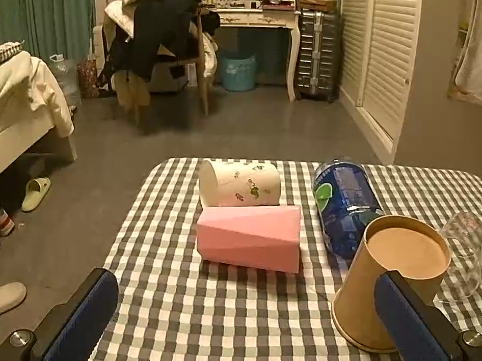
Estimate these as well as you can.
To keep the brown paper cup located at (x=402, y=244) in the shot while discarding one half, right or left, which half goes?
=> left
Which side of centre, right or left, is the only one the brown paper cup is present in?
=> right
